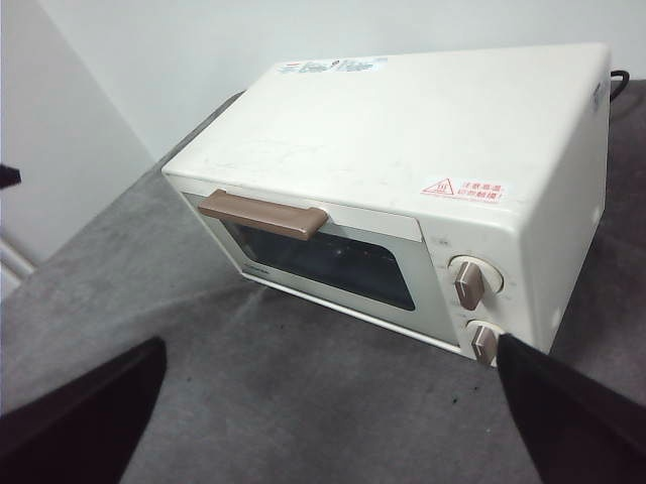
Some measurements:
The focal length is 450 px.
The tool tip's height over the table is 30 centimeters.
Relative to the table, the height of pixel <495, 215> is 20 centimeters.
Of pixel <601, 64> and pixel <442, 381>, pixel <601, 64> is higher.
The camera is 40 centimeters above the table.
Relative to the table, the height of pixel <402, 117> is 20 centimeters.
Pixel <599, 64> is 20 centimeters above the table.
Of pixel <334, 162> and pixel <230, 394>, pixel <334, 162> is higher.
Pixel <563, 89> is 20 centimeters above the table.
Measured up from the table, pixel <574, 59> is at 20 centimeters.
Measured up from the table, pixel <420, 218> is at 20 centimeters.
